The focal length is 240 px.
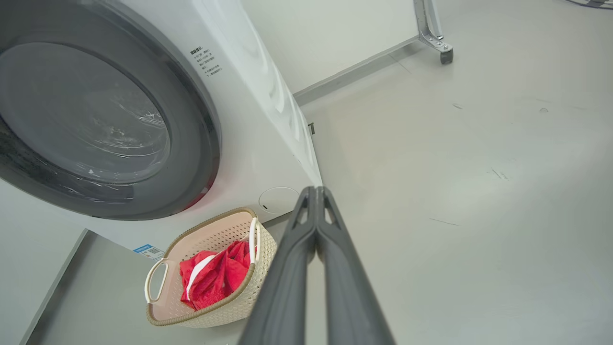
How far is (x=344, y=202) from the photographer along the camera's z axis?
625mm

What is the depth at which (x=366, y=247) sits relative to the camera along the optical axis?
1.709ft

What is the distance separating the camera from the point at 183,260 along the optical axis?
0.605 meters

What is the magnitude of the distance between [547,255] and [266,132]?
1.756 ft

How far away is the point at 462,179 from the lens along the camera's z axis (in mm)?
523

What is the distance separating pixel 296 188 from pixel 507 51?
2.655ft

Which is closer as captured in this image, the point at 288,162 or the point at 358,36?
the point at 288,162

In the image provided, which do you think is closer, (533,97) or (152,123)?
(152,123)

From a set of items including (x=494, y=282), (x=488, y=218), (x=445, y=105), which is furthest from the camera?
(x=445, y=105)

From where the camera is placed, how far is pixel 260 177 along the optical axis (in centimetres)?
54.0

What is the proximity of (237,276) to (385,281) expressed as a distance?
31.2 centimetres

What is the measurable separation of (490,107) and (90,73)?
0.884m

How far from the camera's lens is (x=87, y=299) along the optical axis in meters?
0.852

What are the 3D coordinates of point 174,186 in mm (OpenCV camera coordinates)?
(-270, -3, 483)

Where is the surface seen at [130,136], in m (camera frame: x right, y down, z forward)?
(-0.353, -0.103, 0.469)

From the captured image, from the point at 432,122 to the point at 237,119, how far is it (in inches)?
21.59

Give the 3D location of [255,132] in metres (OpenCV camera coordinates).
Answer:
(-0.098, -0.109, 0.463)

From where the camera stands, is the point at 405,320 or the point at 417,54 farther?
the point at 417,54

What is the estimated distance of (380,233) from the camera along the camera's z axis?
52.8 cm

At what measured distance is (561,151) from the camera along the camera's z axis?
0.459 metres

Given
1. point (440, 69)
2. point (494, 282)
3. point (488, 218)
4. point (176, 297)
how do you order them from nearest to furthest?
point (494, 282) < point (488, 218) < point (176, 297) < point (440, 69)

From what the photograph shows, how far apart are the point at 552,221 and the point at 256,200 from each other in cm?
59.3

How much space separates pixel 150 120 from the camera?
1.458ft
